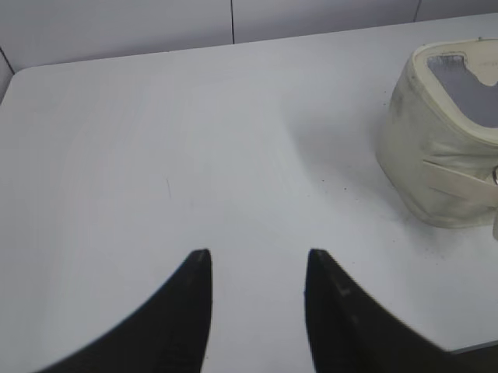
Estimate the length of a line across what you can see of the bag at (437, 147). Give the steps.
Real span ≈ 18.9 cm
Opposite edges: (437, 43), (437, 225)
Apparent span = 225 - 43 = 182 px
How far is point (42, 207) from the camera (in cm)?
45.1
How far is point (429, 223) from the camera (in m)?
0.417
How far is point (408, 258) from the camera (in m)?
0.395
